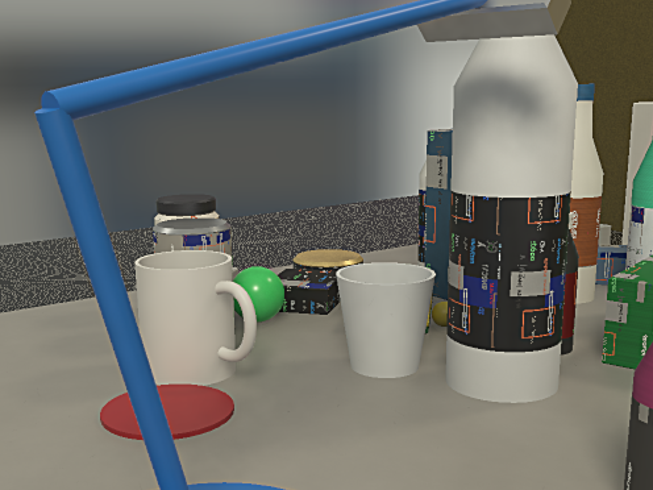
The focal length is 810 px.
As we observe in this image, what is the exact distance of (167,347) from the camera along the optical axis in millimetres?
637

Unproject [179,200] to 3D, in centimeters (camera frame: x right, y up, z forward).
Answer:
(-14.9, 4.5, 81.7)

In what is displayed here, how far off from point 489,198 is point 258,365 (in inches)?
9.75

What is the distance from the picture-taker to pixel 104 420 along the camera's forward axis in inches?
22.32

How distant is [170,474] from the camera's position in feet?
1.116

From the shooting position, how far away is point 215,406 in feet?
1.945

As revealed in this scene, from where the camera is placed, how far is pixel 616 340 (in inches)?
26.93

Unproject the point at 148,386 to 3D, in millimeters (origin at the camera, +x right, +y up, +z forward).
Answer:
(-73, -58, 324)

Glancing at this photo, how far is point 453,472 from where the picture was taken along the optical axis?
0.498 metres

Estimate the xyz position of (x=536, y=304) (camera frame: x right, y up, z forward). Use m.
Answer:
(0.153, -0.044, 0.596)

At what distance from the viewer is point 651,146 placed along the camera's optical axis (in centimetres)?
79.5

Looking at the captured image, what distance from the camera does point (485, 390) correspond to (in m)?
0.612

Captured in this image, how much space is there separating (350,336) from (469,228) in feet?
0.458

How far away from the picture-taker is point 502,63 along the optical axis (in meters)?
0.573

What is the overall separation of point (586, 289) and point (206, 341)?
45.1cm
